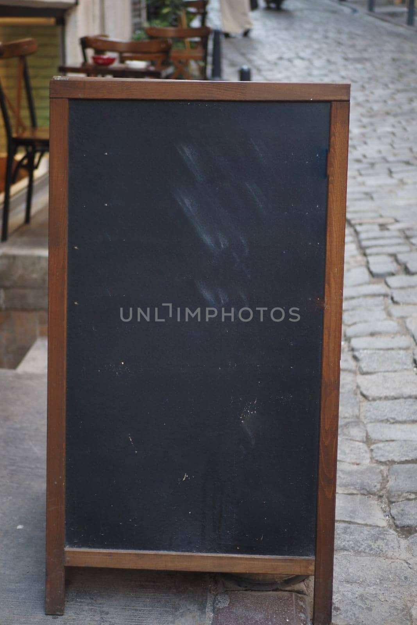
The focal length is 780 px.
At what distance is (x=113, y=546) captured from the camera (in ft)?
6.82

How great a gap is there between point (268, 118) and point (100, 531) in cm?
116

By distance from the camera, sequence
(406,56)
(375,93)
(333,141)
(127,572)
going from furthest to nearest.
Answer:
1. (406,56)
2. (375,93)
3. (127,572)
4. (333,141)

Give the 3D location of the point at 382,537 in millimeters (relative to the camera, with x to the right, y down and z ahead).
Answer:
(565, 730, 2512)

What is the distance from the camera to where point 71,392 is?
6.61 ft

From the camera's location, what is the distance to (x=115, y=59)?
22.5ft

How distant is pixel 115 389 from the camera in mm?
2014

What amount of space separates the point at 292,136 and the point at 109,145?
0.45m

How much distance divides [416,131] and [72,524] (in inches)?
305

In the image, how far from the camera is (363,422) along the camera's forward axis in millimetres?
3240

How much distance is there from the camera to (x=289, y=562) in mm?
2045

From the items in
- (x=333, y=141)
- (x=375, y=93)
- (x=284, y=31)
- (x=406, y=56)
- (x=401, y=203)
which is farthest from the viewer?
(x=284, y=31)

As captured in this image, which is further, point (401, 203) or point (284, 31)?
point (284, 31)

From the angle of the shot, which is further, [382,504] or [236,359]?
[382,504]

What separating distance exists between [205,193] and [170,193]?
0.29ft

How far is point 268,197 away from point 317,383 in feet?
1.61

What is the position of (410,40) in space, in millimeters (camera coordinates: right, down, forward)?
(4228, -5715, 16250)

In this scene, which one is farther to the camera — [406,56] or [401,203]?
[406,56]

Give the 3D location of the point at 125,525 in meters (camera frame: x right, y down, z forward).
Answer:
(-0.22, 0.57, 2.07)

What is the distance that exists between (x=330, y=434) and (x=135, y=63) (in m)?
5.92

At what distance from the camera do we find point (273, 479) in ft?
6.66

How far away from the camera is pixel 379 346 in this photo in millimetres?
3904

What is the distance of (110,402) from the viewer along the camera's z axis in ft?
6.63
